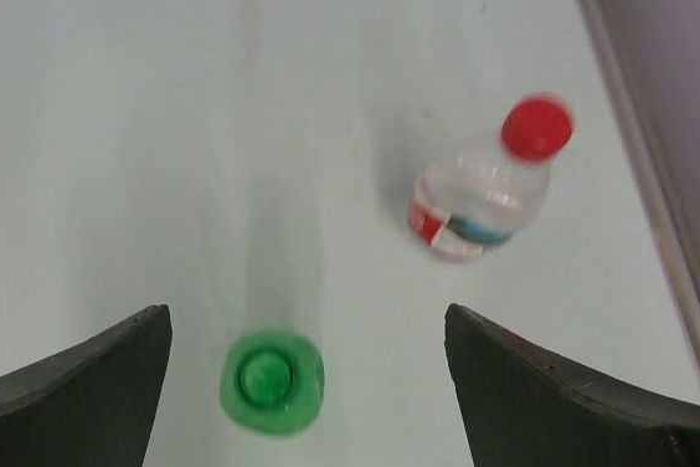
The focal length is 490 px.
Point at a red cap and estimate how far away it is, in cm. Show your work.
Location: (536, 128)
Edges: (514, 107), (559, 152)
Apparent size = √((559 − 514)² + (152 − 107)²) = 64 px
True size ≈ 3.1 cm
Distance = focal length × true size ÷ apparent size = 490 × 3.1 ÷ 64 = 23.7 cm
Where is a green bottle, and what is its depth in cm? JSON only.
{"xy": [269, 383], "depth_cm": 21.5}
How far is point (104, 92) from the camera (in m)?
0.433
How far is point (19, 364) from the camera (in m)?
0.364
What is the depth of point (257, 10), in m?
0.462
